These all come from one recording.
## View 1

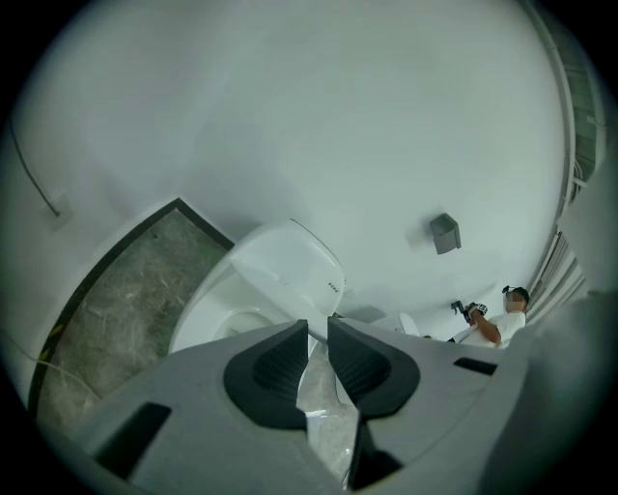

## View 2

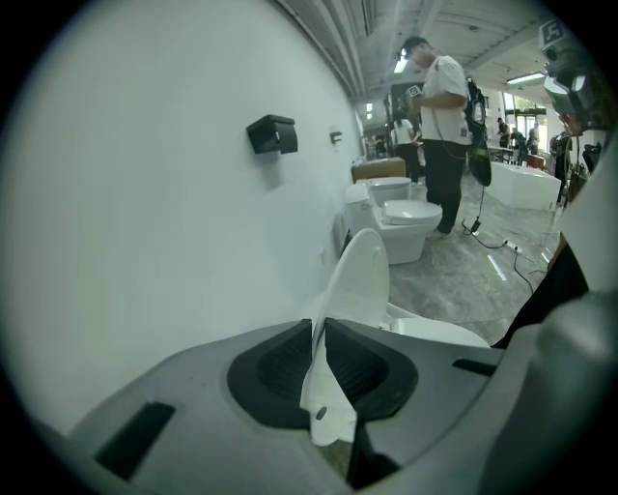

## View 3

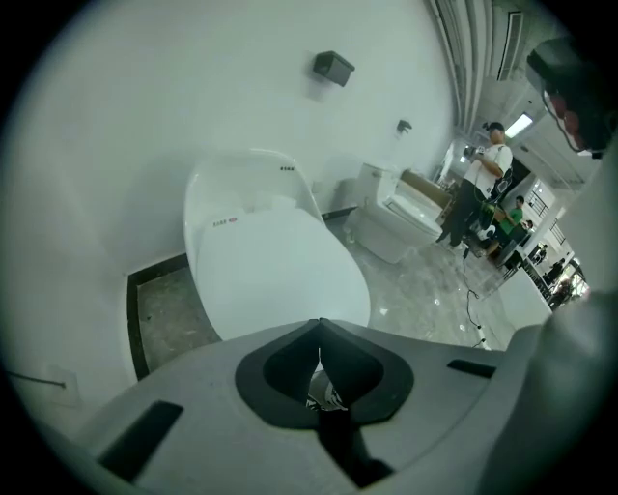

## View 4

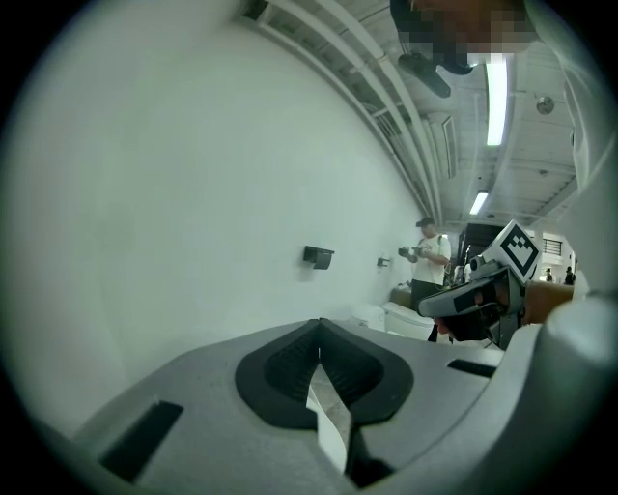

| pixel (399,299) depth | 209 cm |
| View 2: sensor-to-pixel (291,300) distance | 62 cm |
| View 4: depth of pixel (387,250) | 182 cm |
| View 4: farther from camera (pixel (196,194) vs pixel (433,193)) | Pixel (433,193) |
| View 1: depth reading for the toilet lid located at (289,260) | 46 cm |
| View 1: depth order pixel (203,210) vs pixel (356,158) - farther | Pixel (203,210) |
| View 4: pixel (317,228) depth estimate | 98 cm |
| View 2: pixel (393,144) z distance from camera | 364 cm |
